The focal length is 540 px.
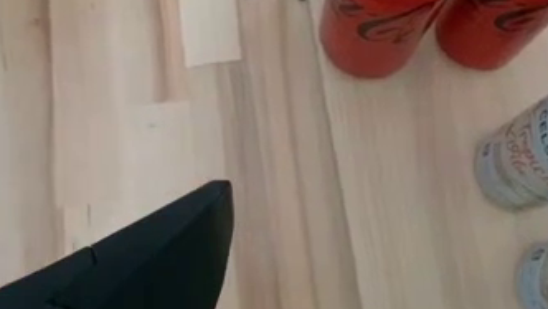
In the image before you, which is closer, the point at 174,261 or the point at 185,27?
the point at 174,261

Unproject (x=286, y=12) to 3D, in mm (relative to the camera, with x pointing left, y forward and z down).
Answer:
(-10, 417, -112)

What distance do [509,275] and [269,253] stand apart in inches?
6.25

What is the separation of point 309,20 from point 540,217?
0.223 metres

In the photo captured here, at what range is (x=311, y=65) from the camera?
40.7 centimetres

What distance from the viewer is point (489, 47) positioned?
0.315 m

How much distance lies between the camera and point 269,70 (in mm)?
407

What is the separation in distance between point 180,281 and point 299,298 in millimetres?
296

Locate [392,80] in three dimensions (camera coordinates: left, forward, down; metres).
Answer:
(-0.081, 0.356, -0.051)

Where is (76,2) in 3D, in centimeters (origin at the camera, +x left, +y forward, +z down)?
(14.6, 41.8, -11.5)

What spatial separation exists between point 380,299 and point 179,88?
0.674ft

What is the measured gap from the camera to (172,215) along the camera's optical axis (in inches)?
3.61

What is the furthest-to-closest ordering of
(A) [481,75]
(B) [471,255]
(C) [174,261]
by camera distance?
1. (A) [481,75]
2. (B) [471,255]
3. (C) [174,261]

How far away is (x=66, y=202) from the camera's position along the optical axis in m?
0.386

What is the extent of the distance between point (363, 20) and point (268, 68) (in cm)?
14.3

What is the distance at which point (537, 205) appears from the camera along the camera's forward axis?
304 mm

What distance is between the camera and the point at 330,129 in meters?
0.351

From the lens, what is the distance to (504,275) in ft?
1.080

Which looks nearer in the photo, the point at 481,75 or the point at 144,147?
the point at 481,75

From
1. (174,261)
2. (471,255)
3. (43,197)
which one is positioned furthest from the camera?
(43,197)

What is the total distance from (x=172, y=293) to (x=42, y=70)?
0.364 meters

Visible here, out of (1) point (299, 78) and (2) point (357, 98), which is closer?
(2) point (357, 98)

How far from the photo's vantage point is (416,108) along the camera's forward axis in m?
0.352
